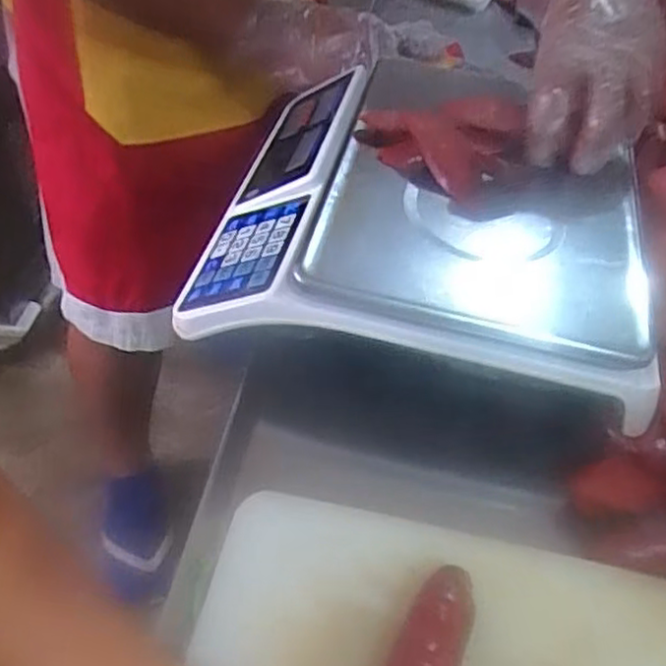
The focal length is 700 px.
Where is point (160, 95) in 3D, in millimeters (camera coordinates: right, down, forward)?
(-189, -260, 766)

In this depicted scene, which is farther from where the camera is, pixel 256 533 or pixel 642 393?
pixel 642 393

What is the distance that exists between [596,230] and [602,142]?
78 mm

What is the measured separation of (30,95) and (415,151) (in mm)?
506

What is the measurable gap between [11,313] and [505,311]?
1349mm

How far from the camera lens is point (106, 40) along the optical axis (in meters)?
0.73

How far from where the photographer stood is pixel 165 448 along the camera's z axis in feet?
5.02

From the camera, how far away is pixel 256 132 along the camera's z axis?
927mm

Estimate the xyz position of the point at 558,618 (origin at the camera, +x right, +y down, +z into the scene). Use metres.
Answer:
(0.123, 0.156, 0.385)

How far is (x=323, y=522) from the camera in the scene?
413 mm

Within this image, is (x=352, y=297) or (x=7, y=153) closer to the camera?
(x=352, y=297)

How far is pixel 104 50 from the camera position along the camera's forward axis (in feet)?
2.45

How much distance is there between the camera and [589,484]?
443mm

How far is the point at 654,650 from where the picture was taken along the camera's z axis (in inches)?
14.83

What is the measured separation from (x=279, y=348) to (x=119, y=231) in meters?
0.40

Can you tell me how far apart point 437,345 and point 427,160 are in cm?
16.2

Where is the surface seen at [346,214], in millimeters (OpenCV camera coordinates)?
(10, -85, 502)

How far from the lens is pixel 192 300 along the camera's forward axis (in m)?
0.50

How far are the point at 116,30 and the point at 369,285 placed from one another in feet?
1.52

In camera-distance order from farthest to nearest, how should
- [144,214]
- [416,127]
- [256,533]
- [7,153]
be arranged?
[7,153] → [144,214] → [416,127] → [256,533]

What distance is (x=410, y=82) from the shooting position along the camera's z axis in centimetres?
67.3

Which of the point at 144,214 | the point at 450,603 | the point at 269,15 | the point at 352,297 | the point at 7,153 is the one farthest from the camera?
the point at 7,153

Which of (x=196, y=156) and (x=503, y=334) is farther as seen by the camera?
(x=196, y=156)
